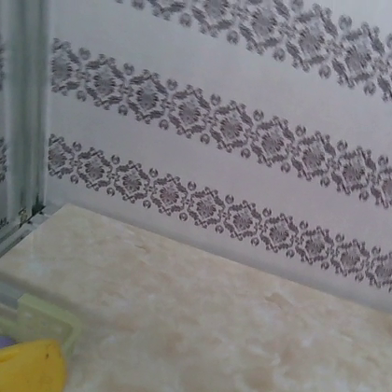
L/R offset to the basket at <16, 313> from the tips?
212 mm left
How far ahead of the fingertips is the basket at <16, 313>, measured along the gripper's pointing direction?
195 mm
